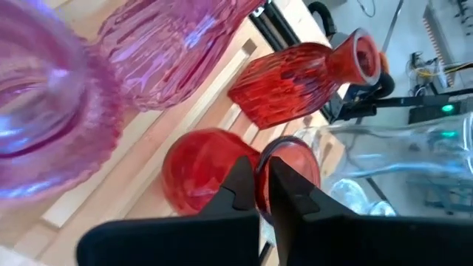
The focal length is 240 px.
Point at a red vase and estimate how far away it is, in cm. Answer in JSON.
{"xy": [288, 82], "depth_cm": 18.0}
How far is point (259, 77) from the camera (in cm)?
19.4
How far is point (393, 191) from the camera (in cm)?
274.1
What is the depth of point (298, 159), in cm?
11.7
